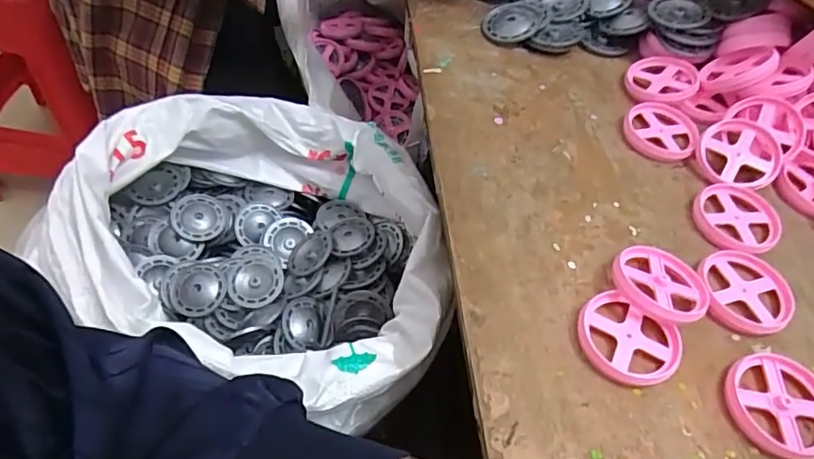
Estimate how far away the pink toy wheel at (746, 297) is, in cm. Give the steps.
Endpoints: (708, 292), (792, 292)
True span: about 6.0 cm
Span in pixels = 792 - 708 = 84 px
Focal length: about 550 px
Depth = focal length * true span / span in pixels = 550 * 6.0 / 84 = 39.3 cm
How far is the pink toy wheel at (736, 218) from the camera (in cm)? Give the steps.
Endpoints: (692, 218), (780, 218)
True span: about 7.0 cm
Span in pixels = 780 - 692 = 88 px
Depth = focal length * true span / span in pixels = 550 * 7.0 / 88 = 43.8 cm
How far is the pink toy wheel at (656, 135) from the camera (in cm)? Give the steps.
Endpoints: (622, 132), (699, 132)
True span: about 6.8 cm
Span in pixels = 699 - 622 = 77 px
Depth = focal length * true span / span in pixels = 550 * 6.8 / 77 = 48.6 cm
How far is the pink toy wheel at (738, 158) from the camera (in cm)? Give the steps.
Endpoints: (695, 154), (782, 154)
True span: about 7.3 cm
Span in pixels = 782 - 695 = 87 px
Depth = focal length * true span / span in pixels = 550 * 7.3 / 87 = 46.1 cm
